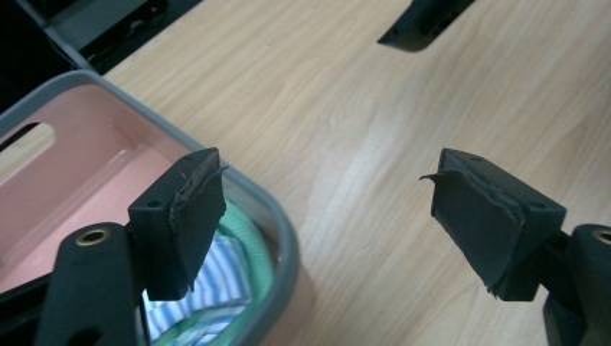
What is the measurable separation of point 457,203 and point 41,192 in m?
0.34

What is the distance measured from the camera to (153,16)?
1.88 meters

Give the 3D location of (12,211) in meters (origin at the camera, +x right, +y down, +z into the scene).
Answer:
(-0.252, 0.033, 0.267)

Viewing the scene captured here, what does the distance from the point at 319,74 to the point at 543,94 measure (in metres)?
0.19

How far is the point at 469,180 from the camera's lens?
0.288ft

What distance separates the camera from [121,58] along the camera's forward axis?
1.72 m

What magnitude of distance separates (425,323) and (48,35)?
1.71 m

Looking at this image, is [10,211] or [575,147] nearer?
[575,147]

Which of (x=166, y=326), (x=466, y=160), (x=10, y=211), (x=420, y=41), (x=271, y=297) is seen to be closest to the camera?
(x=466, y=160)

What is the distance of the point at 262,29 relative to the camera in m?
0.38

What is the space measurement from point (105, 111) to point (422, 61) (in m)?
0.29

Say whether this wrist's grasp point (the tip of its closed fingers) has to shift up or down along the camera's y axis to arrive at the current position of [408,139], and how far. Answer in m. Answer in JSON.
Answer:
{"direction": "up", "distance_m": 0.029}

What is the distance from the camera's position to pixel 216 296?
0.609ft

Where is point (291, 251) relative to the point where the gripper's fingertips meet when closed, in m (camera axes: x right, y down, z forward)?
(-0.016, 0.031, 0.019)

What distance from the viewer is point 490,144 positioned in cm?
22.8

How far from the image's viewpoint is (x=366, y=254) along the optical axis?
0.21m

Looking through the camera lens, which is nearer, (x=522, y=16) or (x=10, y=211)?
(x=10, y=211)

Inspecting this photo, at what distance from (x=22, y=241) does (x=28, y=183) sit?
56 mm

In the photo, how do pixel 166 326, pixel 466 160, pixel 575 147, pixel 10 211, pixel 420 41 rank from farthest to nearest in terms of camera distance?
1. pixel 10 211
2. pixel 575 147
3. pixel 166 326
4. pixel 420 41
5. pixel 466 160

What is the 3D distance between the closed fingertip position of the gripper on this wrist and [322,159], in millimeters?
147

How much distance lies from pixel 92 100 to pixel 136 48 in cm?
178.5

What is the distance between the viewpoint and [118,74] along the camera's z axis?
0.41 meters

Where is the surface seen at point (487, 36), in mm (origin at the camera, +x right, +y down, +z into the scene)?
(169, -127, 288)

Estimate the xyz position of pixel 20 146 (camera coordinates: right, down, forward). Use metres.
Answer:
(-0.339, -0.032, 0.369)

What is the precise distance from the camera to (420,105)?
0.864 feet

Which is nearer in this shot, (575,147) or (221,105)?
(575,147)

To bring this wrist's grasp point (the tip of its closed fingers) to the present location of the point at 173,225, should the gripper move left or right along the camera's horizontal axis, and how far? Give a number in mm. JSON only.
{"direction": "left", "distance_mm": 40}
